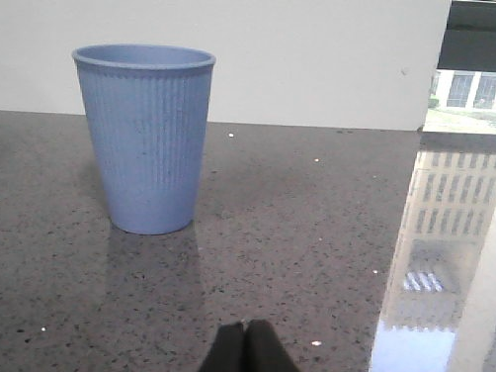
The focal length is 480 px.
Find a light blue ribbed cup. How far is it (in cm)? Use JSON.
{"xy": [145, 134], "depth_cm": 27.4}
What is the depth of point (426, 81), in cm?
54.4
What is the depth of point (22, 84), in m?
0.540
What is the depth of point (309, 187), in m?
0.407
